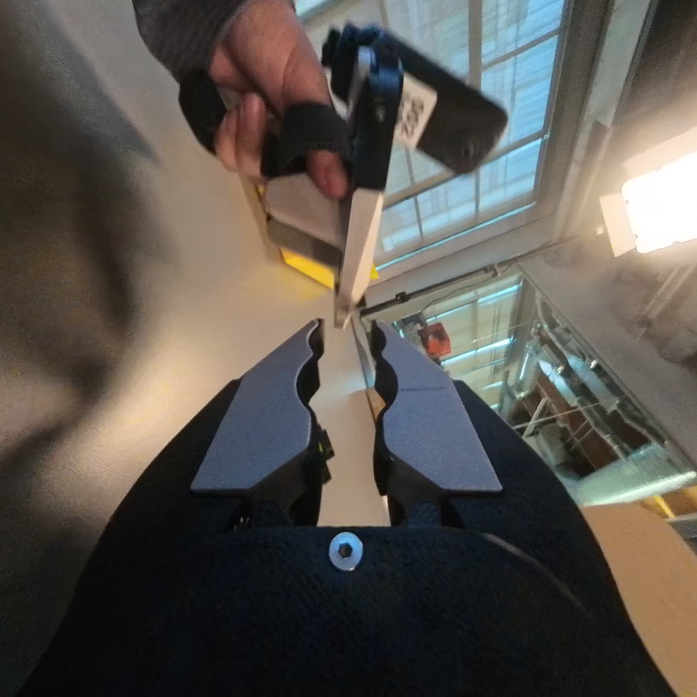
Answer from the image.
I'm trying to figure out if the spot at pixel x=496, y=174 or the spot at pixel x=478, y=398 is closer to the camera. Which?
spot at pixel x=478, y=398

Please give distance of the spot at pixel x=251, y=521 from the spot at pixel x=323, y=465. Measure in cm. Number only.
17.8

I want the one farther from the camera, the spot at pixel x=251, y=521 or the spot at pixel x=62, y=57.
spot at pixel x=62, y=57

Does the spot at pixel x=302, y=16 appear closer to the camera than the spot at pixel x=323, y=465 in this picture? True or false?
false

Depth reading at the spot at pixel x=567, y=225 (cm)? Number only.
291.8

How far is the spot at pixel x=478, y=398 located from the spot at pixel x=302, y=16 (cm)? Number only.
300.0

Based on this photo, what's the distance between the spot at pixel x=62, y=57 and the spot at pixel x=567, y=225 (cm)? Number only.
377.9

